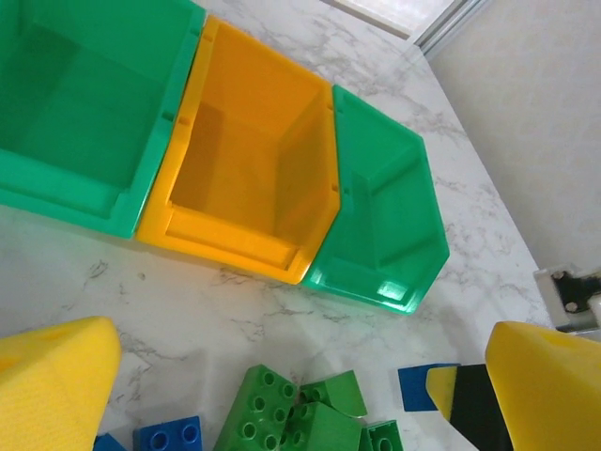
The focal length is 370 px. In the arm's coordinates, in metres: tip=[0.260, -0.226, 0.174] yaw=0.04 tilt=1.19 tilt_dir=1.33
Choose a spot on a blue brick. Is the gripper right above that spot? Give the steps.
Blue brick: at (169, 435)
Spot straight below the gripper: (142, 405)
Error right in the image ≈ 0.012 m
Error up in the image ≈ -0.016 m
Image right, in the arm's axes = (cos(yaw), sin(yaw)) = (cos(0.04), sin(0.04)) = (0.999, 0.040)
Image up, in the arm's axes = (-sin(yaw), cos(yaw)) = (-0.040, 0.999)
Move = error right · image right + error up · image up = 0.012 · (0.999, 0.040) + (-0.016) · (-0.040, 0.999) = (0.013, -0.016) m
Goal = tip + move = (0.260, -0.226) + (0.013, -0.016) = (0.273, -0.242) m
Length of the move = √(0.013² + (-0.016)²) = 0.021 m
Lined up (within 0.02 m)? 0.021 ≥ 0.02, so no
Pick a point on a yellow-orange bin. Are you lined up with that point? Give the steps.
Yellow-orange bin: at (244, 160)
Spot straight below the gripper: (142, 405)
Error right in the image ≈ 0.040 m
Error up in the image ≈ 0.207 m
Image right, in the arm's axes = (cos(yaw), sin(yaw)) = (cos(0.04), sin(0.04)) = (0.999, 0.040)
Image up, in the arm's axes = (-sin(yaw), cos(yaw)) = (-0.040, 0.999)
Move = error right · image right + error up · image up = 0.040 · (0.999, 0.040) + 0.207 · (-0.040, 0.999) = (0.032, 0.208) m
Goal = tip + move = (0.260, -0.226) + (0.032, 0.208) = (0.292, -0.018) m
Length of the move = √(0.032² + 0.208²) = 0.210 m
Lined up (within 0.02 m)? 0.210 ≥ 0.02, so no
